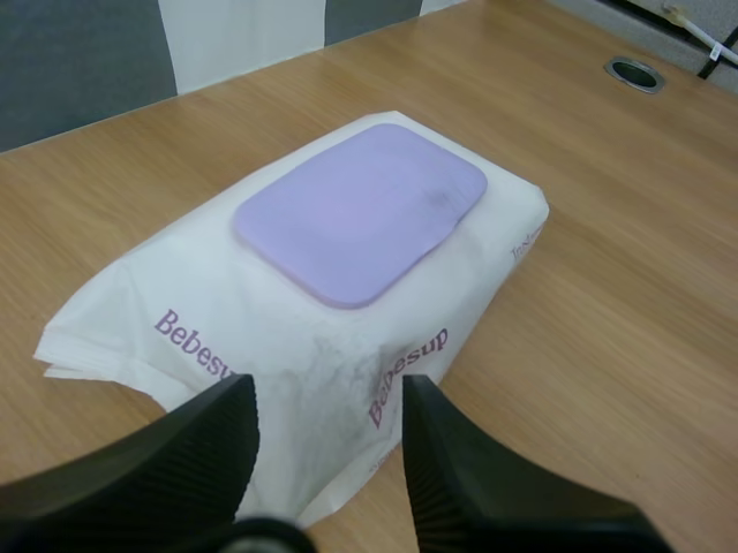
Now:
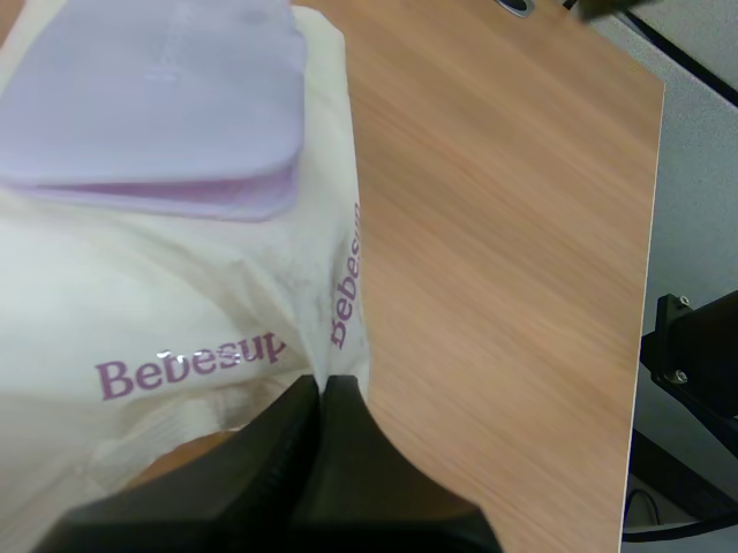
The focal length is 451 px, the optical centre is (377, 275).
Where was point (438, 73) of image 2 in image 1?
[564, 155]
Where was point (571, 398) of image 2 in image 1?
[715, 480]
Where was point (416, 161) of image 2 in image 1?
[544, 238]
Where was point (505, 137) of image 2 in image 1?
[634, 212]
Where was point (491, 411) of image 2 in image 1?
[621, 481]
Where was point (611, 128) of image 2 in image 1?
out of view
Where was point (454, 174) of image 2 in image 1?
[581, 249]
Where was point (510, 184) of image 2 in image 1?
[640, 258]
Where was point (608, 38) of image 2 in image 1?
out of view
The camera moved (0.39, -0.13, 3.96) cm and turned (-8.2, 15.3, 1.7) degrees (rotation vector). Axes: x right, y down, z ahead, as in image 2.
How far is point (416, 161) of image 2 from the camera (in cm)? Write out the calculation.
Match in image 1: (544, 238)
Lens distortion: small
With the camera's turn undone = (544, 238) rotated by (8.2, -15.3, -1.7) degrees = (417, 173)
Disparity in y = 173 − 161 = 12 px
Pixels from centre = 173 − 275 = -102 px
Depth = (focal length × move down − pixels from centre × move ahead) / disparity = (451 × (-0.13) − (-102) × 3.96) / 12 = (-58.63 − (-403.92)) / 12 = 345.29 / 12 = 28.8 cm
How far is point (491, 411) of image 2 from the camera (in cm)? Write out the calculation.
Match in image 1: (621, 481)
Lens distortion: small
With the camera's turn undone = (621, 481) rotated by (8.2, -15.3, -1.7) degrees = (478, 387)
Disparity in y = 387 − 411 = -24 px
Pixels from centre = 387 − 275 = 112 px
Depth = (focal length × move down − pixels from centre × move ahead) / disparity = (451 × (-0.13) − 112 × 3.96) / (-24) = (-58.63 − 443.52) / (-24) = -502.15 / (-24) = 20.9 cm
